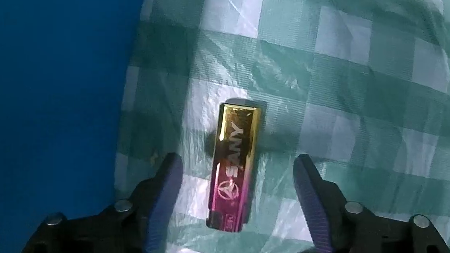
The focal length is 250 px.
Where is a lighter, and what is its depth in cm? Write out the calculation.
Location: (235, 165)
Edges: (213, 162), (253, 168)
Apparent size = sqrt((253 - 213)^2 + (168 - 162)^2) = 40 px
Real size: about 2.2 cm
Depth = focal length * real size / apparent size = 250 * 2.2 / 40 = 13.8 cm
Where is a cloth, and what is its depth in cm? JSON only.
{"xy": [365, 79], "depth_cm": 13.2}
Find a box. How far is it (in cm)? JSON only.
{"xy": [47, 87], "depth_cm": 8.0}
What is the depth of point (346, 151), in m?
0.135
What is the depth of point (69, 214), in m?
0.100
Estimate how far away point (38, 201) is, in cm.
7.6
